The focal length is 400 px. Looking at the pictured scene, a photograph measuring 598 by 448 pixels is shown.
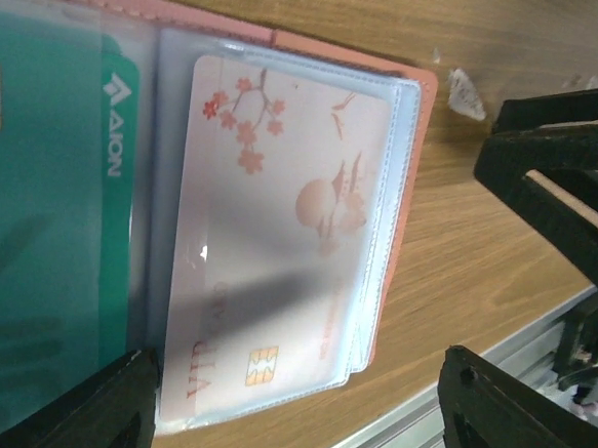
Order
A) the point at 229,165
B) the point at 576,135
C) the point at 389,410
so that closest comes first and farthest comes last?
the point at 229,165
the point at 576,135
the point at 389,410

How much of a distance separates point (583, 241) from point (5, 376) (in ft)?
0.487

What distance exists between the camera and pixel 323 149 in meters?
0.102

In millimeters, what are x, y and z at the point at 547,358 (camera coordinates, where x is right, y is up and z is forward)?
(183, -99, 295)

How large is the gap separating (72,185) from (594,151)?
4.97 inches

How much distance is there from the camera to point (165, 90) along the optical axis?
7.8cm

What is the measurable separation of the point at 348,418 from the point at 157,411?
0.305 feet

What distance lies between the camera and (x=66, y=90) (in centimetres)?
6.8

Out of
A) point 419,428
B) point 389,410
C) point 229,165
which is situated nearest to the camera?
point 229,165

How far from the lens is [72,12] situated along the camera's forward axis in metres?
0.068

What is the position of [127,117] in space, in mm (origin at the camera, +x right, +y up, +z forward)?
(-32, 20, 76)

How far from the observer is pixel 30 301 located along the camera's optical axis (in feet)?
0.246

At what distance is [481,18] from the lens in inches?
5.52

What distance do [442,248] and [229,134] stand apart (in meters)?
0.114

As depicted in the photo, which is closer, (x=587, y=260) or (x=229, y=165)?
(x=229, y=165)

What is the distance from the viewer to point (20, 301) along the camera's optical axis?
0.243 ft

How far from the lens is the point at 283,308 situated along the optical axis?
0.109 m

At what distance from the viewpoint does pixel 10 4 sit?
6.3 centimetres

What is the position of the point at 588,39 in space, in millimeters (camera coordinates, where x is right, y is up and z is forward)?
(135, 87, 190)

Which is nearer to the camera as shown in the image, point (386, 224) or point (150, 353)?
point (150, 353)

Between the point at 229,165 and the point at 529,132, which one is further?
the point at 529,132

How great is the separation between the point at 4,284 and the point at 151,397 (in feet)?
0.135
